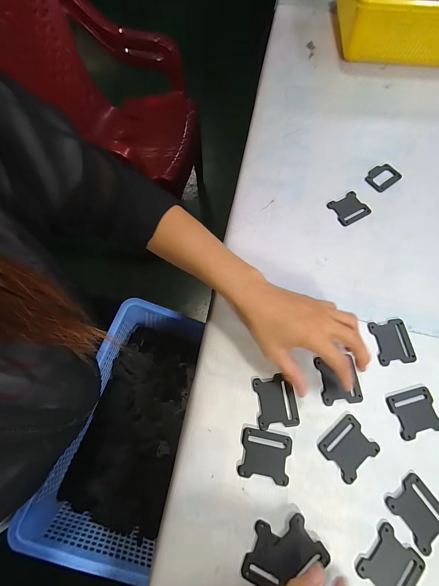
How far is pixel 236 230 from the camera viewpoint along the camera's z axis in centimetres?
37.1

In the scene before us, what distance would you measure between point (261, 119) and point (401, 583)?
595 mm

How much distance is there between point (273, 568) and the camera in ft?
0.835

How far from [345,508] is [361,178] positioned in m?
0.427

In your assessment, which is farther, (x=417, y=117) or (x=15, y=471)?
(x=417, y=117)

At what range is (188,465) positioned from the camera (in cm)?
28.0

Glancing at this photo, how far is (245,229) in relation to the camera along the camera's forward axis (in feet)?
1.213

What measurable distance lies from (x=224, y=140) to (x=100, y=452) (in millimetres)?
1241

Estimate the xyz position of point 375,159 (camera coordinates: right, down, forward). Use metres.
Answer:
(0.257, -0.220, 0.424)

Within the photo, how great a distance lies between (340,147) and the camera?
42.4cm

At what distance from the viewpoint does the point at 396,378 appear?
1.022 feet

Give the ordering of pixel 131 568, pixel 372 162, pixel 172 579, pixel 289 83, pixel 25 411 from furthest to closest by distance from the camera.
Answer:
pixel 289 83 → pixel 372 162 → pixel 131 568 → pixel 172 579 → pixel 25 411

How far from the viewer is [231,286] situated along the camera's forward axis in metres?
0.271

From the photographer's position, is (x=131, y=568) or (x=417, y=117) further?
(x=417, y=117)

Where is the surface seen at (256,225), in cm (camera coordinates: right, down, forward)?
(5.3, -9.7, 37.2)

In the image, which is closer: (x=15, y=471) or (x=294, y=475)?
(x=15, y=471)

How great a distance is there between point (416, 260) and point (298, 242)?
0.525 feet

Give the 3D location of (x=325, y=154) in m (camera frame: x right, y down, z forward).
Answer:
(0.172, -0.224, 0.417)

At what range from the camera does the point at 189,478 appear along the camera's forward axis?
0.909 feet

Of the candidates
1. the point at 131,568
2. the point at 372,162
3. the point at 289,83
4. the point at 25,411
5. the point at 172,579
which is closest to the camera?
the point at 25,411

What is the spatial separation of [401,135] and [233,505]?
586 millimetres

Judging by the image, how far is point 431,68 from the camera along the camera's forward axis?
0.512 m

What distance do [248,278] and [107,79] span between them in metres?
1.230
